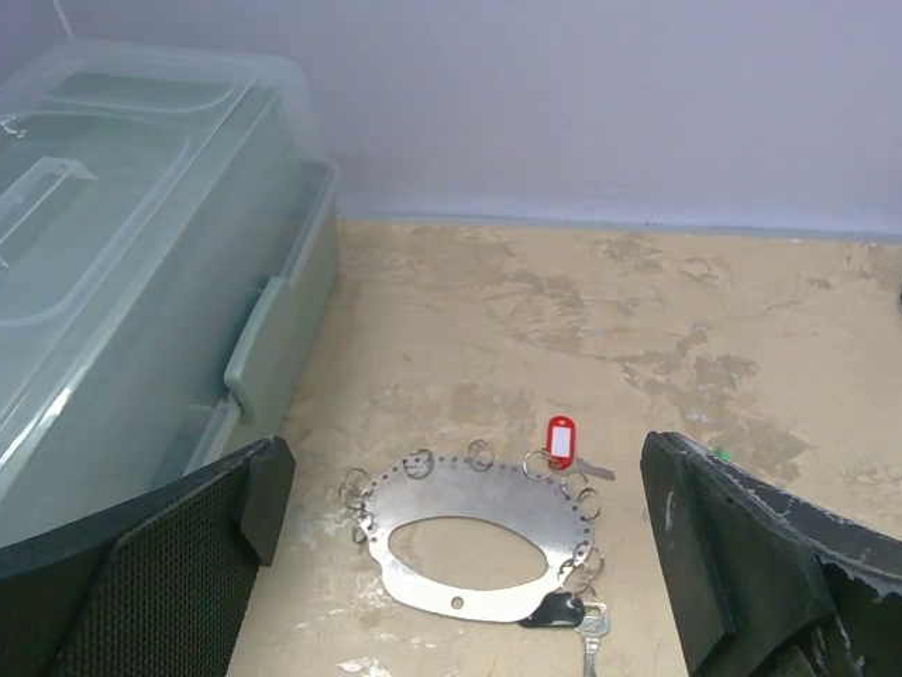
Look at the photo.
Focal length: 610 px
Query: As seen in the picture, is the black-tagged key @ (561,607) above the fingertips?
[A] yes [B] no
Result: B
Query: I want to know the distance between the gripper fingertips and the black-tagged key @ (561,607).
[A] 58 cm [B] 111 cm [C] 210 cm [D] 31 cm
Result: D
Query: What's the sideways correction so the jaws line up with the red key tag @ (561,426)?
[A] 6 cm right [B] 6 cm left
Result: A
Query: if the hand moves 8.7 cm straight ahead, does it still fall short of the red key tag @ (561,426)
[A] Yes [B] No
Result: A
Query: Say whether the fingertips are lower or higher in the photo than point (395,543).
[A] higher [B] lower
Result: A
